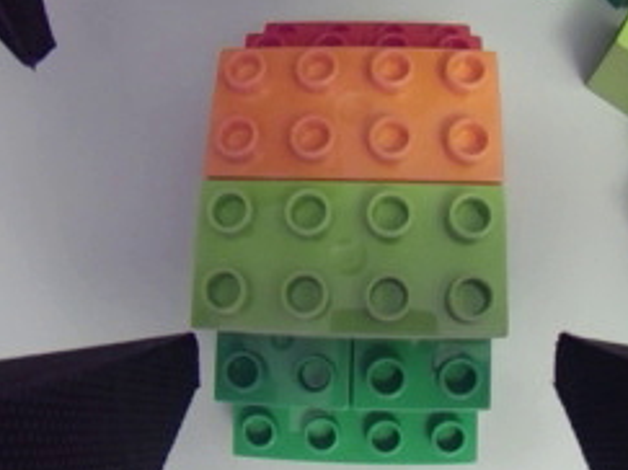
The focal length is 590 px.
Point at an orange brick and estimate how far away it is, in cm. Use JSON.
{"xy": [332, 112], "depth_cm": 12.2}
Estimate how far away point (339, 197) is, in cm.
11.7
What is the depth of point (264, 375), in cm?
12.6
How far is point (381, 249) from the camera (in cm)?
11.4
